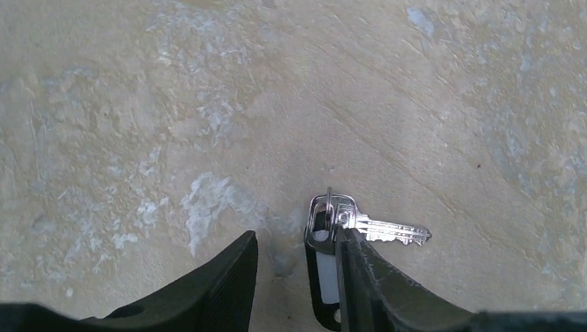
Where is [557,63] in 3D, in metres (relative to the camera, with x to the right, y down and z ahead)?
(0.125, -0.049, 0.170)

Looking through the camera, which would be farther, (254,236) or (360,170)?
(360,170)

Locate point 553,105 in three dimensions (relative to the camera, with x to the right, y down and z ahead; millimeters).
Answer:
(121, -28, 167)

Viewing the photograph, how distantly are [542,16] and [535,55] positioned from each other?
20mm

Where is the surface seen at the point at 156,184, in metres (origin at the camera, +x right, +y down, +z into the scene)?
(-0.056, 0.008, 0.159)

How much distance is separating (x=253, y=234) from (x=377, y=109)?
76mm

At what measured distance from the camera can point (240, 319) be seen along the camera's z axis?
107mm

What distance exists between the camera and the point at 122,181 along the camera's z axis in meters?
0.159

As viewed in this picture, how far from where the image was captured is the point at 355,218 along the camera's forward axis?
158 millimetres

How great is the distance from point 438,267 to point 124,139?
0.468 feet

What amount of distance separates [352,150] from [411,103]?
0.034 m

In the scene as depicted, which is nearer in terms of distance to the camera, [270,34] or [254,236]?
[254,236]

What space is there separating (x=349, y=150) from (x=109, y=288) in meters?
0.112

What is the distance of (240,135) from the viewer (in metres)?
0.162

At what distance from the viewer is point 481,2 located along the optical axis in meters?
0.172

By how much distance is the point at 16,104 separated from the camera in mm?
162

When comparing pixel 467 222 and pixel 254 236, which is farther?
pixel 467 222

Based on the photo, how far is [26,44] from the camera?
0.543ft

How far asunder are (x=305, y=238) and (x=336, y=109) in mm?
57

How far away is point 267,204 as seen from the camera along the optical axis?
15.9 cm

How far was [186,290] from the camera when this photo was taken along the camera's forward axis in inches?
3.40
